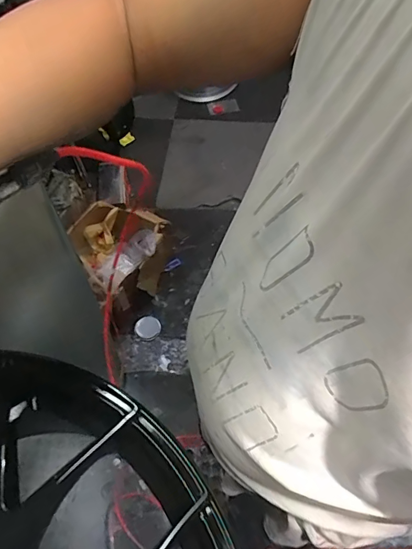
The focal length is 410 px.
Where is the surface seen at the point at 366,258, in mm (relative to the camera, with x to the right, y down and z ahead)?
(90, -9, 234)

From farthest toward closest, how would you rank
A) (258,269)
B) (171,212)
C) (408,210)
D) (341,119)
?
1. (171,212)
2. (258,269)
3. (341,119)
4. (408,210)

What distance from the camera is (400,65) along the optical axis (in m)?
0.205

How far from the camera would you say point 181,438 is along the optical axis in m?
1.311

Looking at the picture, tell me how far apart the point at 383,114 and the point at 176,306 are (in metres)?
1.463

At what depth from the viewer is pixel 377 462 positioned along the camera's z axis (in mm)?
256

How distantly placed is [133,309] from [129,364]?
0.217 m

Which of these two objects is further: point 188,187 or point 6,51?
point 188,187

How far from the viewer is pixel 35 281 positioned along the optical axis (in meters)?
0.947

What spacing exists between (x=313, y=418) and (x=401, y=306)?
0.413 ft

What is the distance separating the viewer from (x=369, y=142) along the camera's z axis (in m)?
0.223

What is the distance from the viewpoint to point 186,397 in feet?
4.670

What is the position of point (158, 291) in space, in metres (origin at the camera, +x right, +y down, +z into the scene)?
(-0.191, 0.067, 1.668)

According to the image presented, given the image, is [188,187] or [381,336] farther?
[188,187]

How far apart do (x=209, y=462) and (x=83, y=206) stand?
1.238 m

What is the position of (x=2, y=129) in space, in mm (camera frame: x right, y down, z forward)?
(-136, -97, 278)

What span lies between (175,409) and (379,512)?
1.150 meters

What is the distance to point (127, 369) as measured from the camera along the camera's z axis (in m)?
1.501

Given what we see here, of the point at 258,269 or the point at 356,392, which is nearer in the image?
the point at 356,392

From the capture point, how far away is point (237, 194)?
193.7cm

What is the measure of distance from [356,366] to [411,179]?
118 millimetres

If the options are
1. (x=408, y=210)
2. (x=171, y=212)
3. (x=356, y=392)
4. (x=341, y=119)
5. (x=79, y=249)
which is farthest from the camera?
(x=171, y=212)

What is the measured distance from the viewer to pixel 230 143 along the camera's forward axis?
1.931 meters
